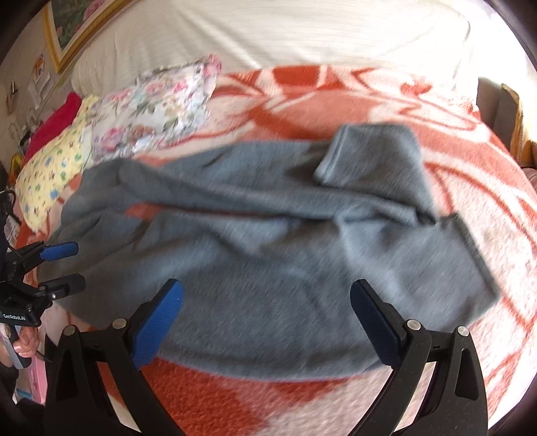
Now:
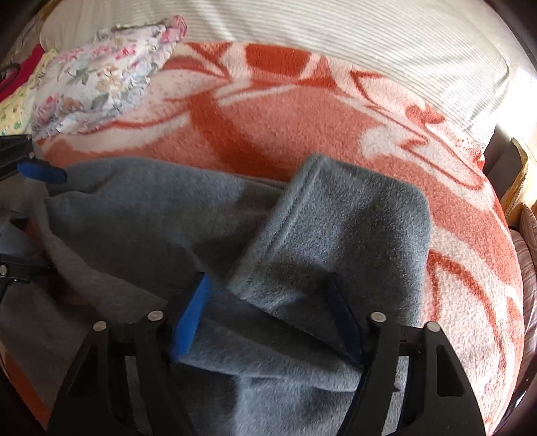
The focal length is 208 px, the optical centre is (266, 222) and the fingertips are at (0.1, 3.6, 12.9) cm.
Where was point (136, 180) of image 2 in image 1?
[245, 152]
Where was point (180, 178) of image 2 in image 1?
[273, 146]
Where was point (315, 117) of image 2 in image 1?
[337, 107]
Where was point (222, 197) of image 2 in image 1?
[300, 150]
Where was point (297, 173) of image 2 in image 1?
[336, 131]
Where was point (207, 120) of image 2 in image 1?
[269, 122]
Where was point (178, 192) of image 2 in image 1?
[274, 152]
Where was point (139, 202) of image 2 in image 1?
[249, 163]
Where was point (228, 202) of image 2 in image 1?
[304, 151]
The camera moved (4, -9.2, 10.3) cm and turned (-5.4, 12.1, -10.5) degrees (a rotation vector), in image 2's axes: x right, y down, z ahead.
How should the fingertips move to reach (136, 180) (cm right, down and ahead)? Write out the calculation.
Same point in image 1: (245, 152)
Lens distortion: too large to triangulate
Depth by eye ≈ 14.0 cm
Right of the camera ≈ -10.4 cm
Down from the camera ≈ -3.3 cm
Offset = (right, down, depth) - fingertips = (-10.4, -3.3, 14.0) - (0.1, 3.6, 12.9) = (-10.5, -6.9, 1.1) cm
Between the fingers? no
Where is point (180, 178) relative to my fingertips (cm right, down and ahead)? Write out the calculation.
Same point in image 1: (273, 146)
Lens distortion: too large to triangulate
Depth by eye ≈ 14.4 cm
Right of the camera ≈ -6.5 cm
Down from the camera ≈ -3.2 cm
Offset = (right, down, depth) - fingertips = (-6.5, -3.2, 14.4) - (0.1, 3.6, 12.9) = (-6.6, -6.8, 1.5) cm
Between the fingers? no
